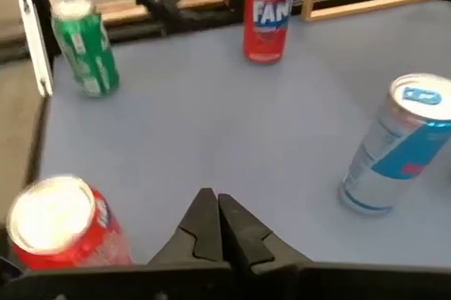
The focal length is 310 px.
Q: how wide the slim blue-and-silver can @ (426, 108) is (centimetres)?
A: Roughly 5.3 cm
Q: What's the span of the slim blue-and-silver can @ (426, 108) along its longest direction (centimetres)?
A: Roughly 14.1 cm
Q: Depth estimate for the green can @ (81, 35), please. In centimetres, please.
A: Roughly 38.5 cm
